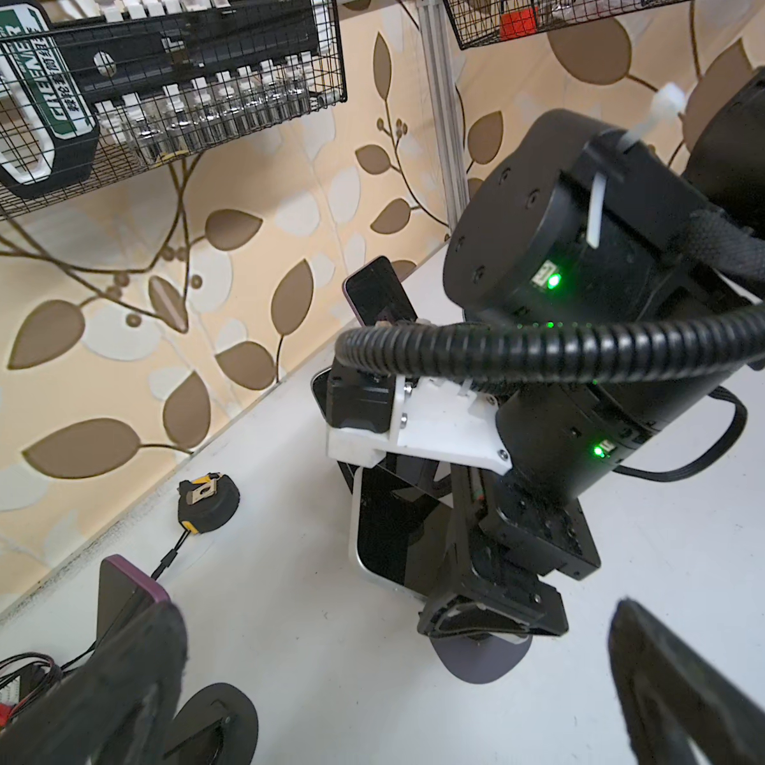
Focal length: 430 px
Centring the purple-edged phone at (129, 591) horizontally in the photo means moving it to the right.
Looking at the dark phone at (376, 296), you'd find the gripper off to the right in this shot.
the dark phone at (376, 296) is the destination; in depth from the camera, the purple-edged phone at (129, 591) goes farther
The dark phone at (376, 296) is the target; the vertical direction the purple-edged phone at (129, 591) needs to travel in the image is up.
